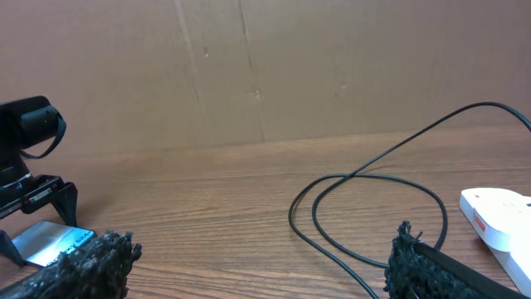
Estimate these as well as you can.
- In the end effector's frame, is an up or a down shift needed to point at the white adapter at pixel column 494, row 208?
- Down.
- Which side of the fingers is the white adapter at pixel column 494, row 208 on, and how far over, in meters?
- Right 0.239 m.
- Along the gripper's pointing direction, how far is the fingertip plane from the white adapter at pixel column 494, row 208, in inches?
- 6.1 in.
